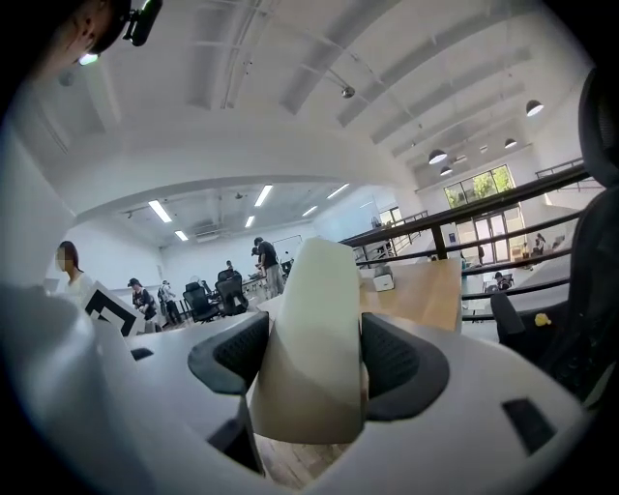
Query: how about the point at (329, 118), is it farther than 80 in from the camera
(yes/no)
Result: Yes.
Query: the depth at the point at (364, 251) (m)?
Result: 2.779 m.
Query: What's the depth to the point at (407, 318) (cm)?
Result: 39.3 cm.
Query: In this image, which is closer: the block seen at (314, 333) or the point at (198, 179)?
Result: The block seen at (314, 333).
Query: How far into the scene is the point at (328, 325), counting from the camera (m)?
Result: 0.083 m.
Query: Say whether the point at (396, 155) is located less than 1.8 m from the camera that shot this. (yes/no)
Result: No.
